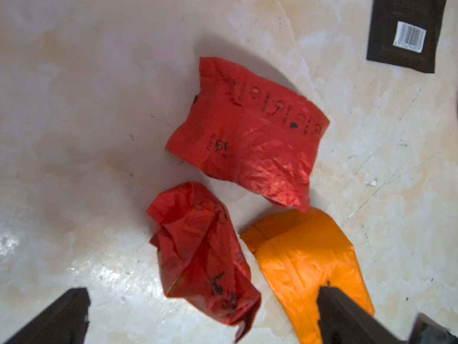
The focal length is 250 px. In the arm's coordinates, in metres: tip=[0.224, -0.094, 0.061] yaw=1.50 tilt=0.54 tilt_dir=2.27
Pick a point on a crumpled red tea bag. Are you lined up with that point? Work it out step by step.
Crumpled red tea bag: at (200, 256)
Spot straight below the gripper: (191, 286)
Error right in the picture ~ 0.006 m
Error up in the picture ~ 0.010 m
Picture right, in the arm's axes = (cos(yaw), sin(yaw)) = (cos(1.50), sin(1.50)) = (0.071, 0.997)
Picture up, in the arm's axes = (-sin(yaw), cos(yaw)) = (-0.997, 0.071)
Move = error right * picture right + error up * picture up = 0.006 * (0.071, 0.997) + 0.010 * (-0.997, 0.071) = (-0.010, 0.007) m
New position = tip + move = (0.224, -0.094) + (-0.010, 0.007) = (0.214, -0.087) m
Distance to move = sqrt((-0.010)**2 + 0.007**2) = 0.012 m
Lined up (within 0.02 m)? 0.012 < 0.02, so yes
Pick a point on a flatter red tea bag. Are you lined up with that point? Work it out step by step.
Flatter red tea bag: at (249, 137)
Spot straight below the gripper: (191, 286)
Error right in the picture ~ 0.038 m
Error up in the picture ~ 0.059 m
Picture right, in the arm's axes = (cos(yaw), sin(yaw)) = (cos(1.50), sin(1.50)) = (0.071, 0.997)
Picture up, in the arm's axes = (-sin(yaw), cos(yaw)) = (-0.997, 0.071)
Move = error right * picture right + error up * picture up = 0.038 * (0.071, 0.997) + 0.059 * (-0.997, 0.071) = (-0.056, 0.042) m
New position = tip + move = (0.224, -0.094) + (-0.056, 0.042) = (0.168, -0.052) m
Distance to move = sqrt((-0.056)**2 + 0.042**2) = 0.070 m
Lined up (within 0.02 m)? 0.070 >= 0.02, so no
